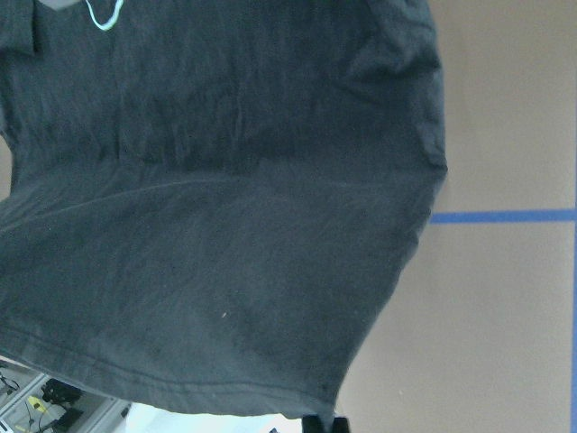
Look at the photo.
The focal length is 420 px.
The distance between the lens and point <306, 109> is 350 millimetres.
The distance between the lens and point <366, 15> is 303 millimetres.
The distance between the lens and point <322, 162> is 352 millimetres.
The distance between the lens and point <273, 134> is 369 millimetres.
